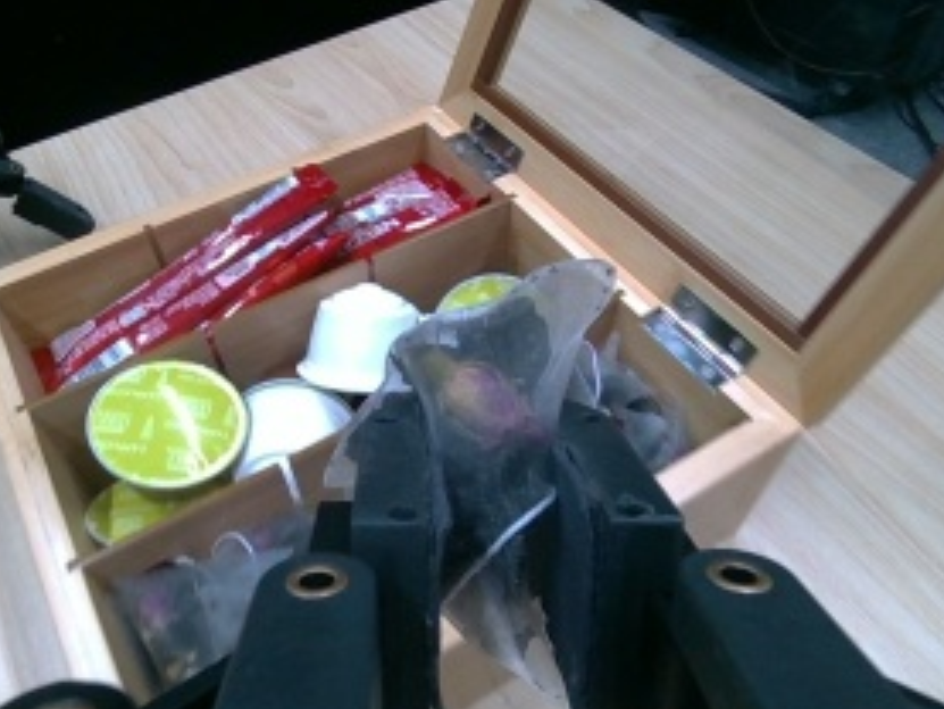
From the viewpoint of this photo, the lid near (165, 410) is 25.7 cm away.
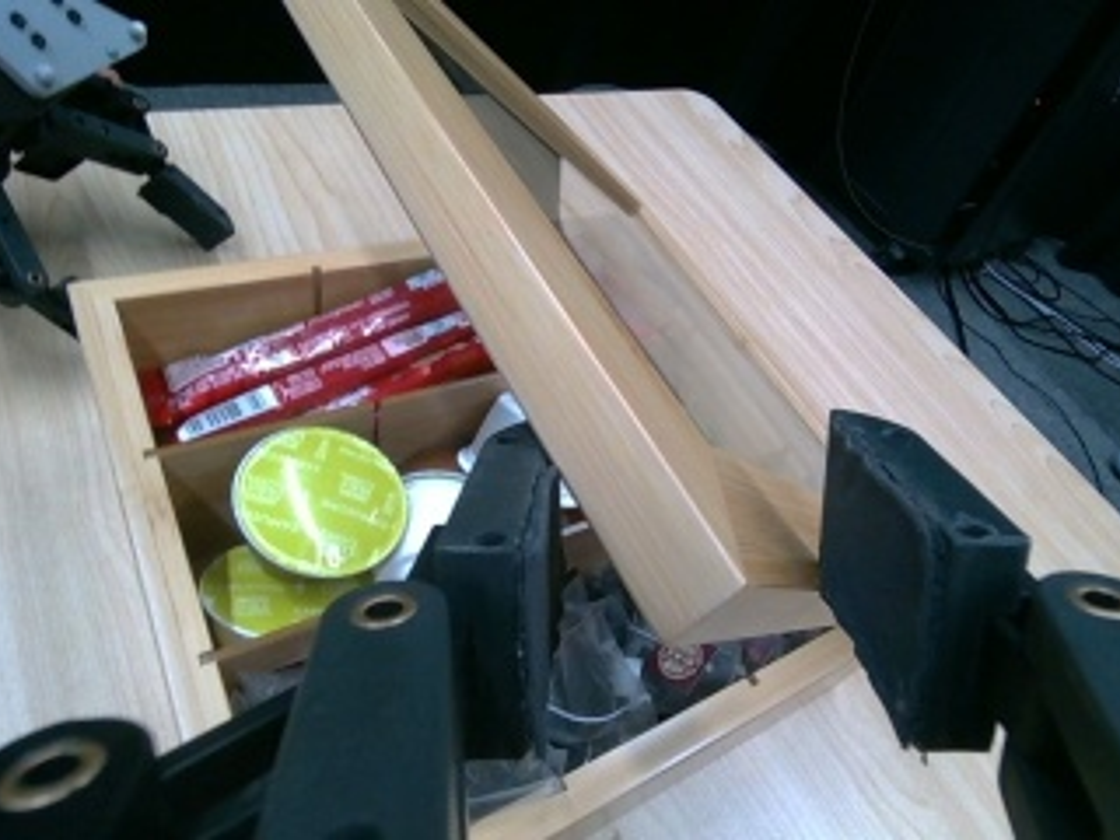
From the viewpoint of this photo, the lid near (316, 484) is 24.0 cm away.
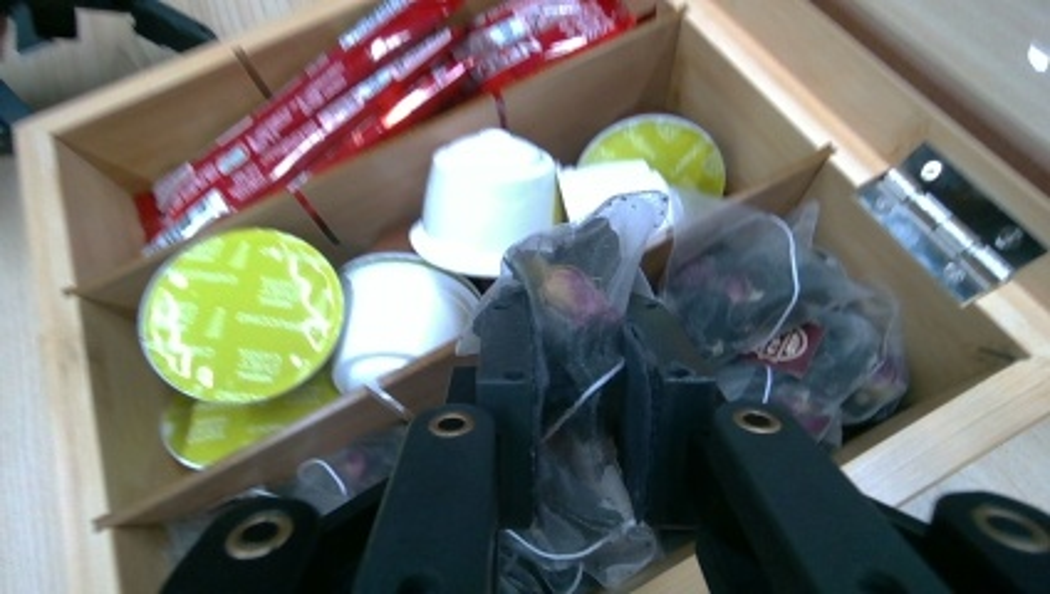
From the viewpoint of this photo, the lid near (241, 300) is 15.1 cm away.
